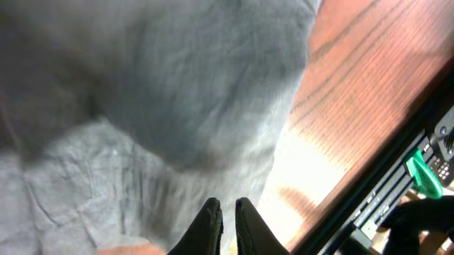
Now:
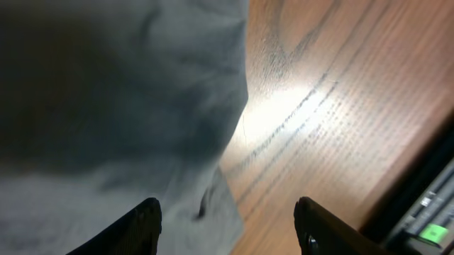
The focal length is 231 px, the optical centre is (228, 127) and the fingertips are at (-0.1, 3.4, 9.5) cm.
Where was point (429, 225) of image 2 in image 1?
[368, 221]
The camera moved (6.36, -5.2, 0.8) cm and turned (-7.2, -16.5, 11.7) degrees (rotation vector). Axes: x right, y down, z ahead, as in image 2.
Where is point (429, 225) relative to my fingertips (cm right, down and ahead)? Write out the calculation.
In image 1: (368, 221)
Lens distortion: small
With the camera's turn undone = (368, 221) rotated by (7.2, 16.5, -11.7) degrees = (492, 165)
Parallax in x = 492 - 429 = 63 px
Pixels from centre = 492 - 228 = 264 px
Depth = (focal length · move right - pixels from centre · move ahead) / parallax = (231 · 6.36 - 264 · 0.8) / 63 = (1469.16 - 211.2) / 63 = 1257.96 / 63 = 20.0 cm
Right of the camera ≈ 17.6 cm
Down from the camera ≈ 8.6 cm
From the fingertips = (right, down, depth) - fingertips = (17.6, 8.6, 20.0) - (-0.1, 3.4, 9.5) = (17.7, 5.2, 10.5) cm
Between the fingers? no
